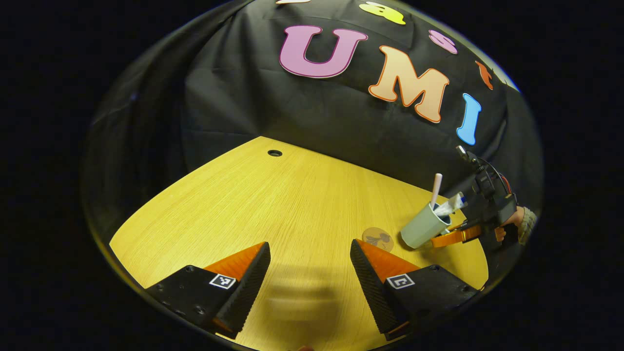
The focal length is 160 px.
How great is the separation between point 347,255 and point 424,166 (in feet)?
2.002

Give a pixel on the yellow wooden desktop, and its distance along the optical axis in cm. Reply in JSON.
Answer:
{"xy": [273, 204], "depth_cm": 31.2}

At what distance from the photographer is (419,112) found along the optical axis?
453mm

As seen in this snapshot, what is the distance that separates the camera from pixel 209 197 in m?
0.270

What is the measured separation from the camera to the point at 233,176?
35.2 centimetres

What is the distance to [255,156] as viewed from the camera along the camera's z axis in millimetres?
473

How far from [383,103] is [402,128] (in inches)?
5.34

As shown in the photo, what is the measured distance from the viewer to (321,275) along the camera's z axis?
198mm

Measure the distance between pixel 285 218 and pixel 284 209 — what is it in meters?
0.025

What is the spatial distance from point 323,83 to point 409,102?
0.338 meters

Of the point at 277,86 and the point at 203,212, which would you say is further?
the point at 277,86

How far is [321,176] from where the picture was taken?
472 mm

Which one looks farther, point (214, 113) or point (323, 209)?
point (214, 113)

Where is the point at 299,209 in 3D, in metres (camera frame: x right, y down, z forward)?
(-0.026, 0.069, 0.320)

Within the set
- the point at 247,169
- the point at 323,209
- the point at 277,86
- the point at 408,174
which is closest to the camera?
the point at 323,209

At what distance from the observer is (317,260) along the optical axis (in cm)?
22.2

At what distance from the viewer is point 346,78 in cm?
43.3

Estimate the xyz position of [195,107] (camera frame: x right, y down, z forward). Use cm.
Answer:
(-47.1, -33.7, 43.3)

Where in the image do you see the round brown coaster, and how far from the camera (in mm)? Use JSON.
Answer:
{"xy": [378, 238], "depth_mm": 300}
